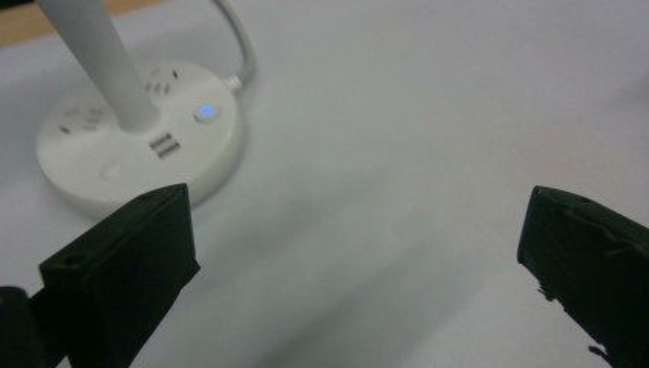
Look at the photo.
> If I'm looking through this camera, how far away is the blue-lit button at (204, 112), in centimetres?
roughly 20.9 cm
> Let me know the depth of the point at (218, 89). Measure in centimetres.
roughly 22.0 cm
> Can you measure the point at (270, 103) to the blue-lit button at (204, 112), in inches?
roughly 2.4 in
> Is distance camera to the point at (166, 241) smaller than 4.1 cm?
no
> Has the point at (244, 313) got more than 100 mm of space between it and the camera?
yes
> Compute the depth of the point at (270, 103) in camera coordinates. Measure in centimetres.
roughly 25.6 cm
